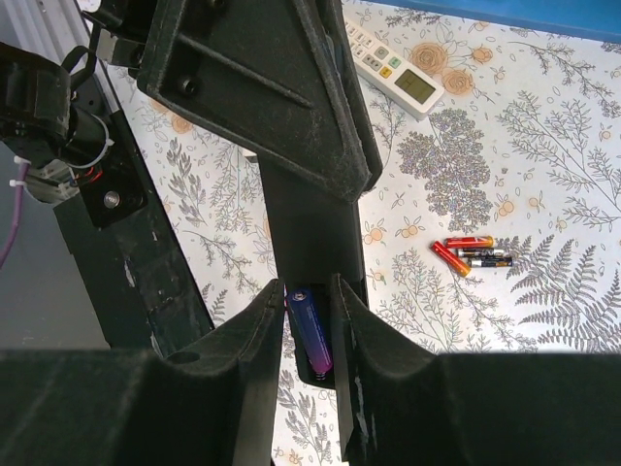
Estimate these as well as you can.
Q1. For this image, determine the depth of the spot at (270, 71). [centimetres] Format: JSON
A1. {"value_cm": 13}

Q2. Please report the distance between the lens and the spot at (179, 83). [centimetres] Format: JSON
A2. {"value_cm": 13}

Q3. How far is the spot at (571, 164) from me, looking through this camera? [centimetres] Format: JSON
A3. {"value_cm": 37}

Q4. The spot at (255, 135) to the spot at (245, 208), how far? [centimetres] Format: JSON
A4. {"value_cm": 28}

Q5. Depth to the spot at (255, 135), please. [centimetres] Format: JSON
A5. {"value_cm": 14}

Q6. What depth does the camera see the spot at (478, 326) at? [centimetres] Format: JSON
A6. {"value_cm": 36}

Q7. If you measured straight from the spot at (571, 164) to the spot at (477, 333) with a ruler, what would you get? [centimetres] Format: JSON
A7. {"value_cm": 19}

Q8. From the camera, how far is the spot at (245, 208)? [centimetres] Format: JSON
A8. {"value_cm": 42}

